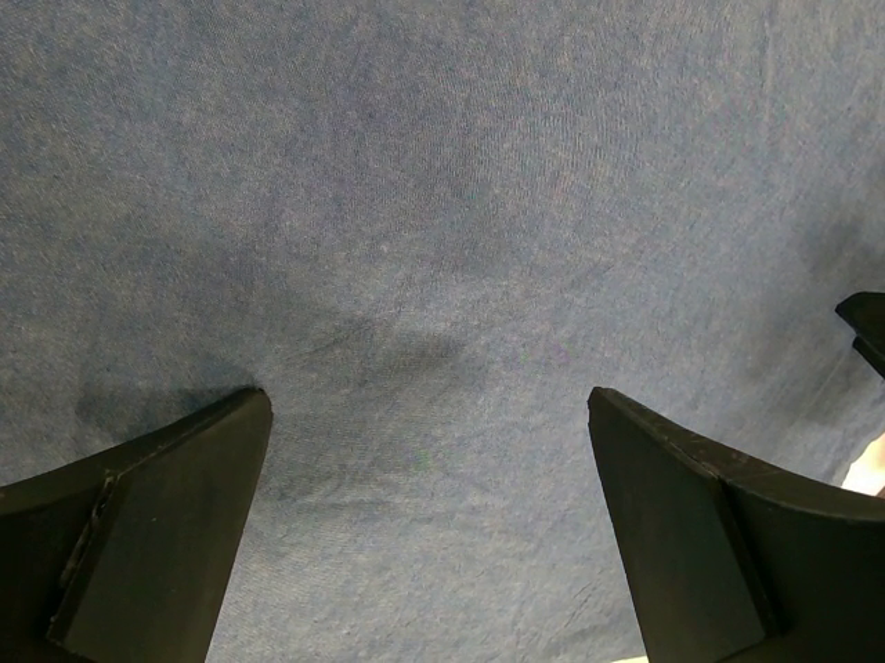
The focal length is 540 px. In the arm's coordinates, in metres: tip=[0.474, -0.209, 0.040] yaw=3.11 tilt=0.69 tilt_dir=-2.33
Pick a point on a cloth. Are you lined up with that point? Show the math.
Cloth: pixel (425, 220)
Going straight down, the gripper lands at: (400, 374)
Gap right in the image: about 0.008 m
Gap up in the image: about 0.046 m
Image right, in the arm's axes = (cos(yaw), sin(yaw)) = (cos(3.11), sin(3.11)) = (-1.000, 0.032)
Image up, in the arm's axes = (-sin(yaw), cos(yaw)) = (-0.032, -1.000)
Move = gap right * image right + gap up * image up = 0.008 * (-1.000, 0.032) + 0.046 * (-0.032, -1.000) = (-0.009, -0.046) m
New position = tip + move = (0.474, -0.209) + (-0.009, -0.046) = (0.465, -0.255) m
Distance to move = sqrt((-0.009)^2 + (-0.046)^2) = 0.047 m
Lined up (within 0.02 m)? 0.047 >= 0.02, so no
